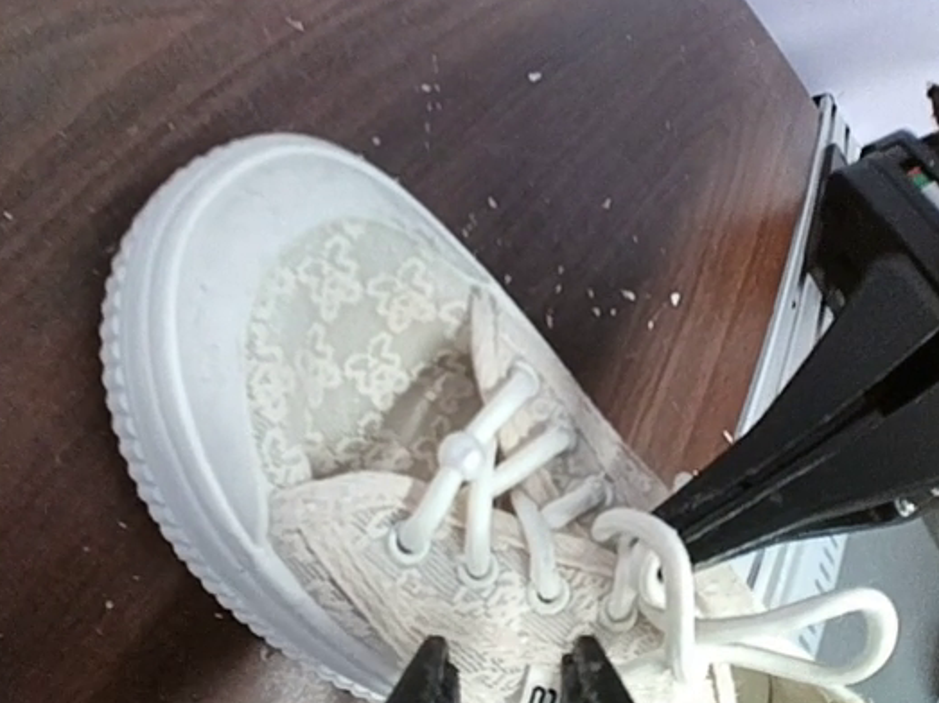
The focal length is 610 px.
Input: The gripper stays where it is. In which sideways direction in the picture should the shoe at x=347, y=368 be moved to line up with it? Answer in JSON.
Output: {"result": "right"}
Input: Please say whether the sole at x=133, y=370 appears left or right of the shoe at x=347, y=368 in the photo. Answer in JSON.
Output: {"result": "left"}
Input: Does a forward translation of 0.01 m leave the gripper's fingertips short of the point level with the sole at x=133, y=370? Answer in JSON.
Output: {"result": true}
